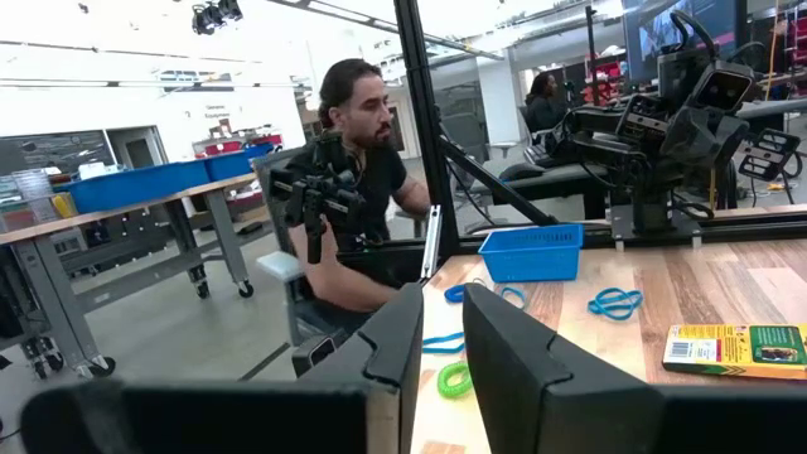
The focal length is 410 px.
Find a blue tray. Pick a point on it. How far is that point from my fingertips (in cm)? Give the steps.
Where the fingertips would meet: pixel (444, 300), depth ≈ 10.9 cm
Blue tray: pixel (527, 254), depth ≈ 62.0 cm
Forward = object depth − fingertip depth = 62.0 − 10.9 = 51.1 cm
Right of the fingertips ≈ 17.6 cm
Down from the fingertips ≈ 1.7 cm
Total distance = √(forward² + right² + down²) = √(51.1² + 17.6² + 1.7²) = 54.1 cm
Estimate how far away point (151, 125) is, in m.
4.244
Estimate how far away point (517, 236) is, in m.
0.710
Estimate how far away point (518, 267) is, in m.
0.633
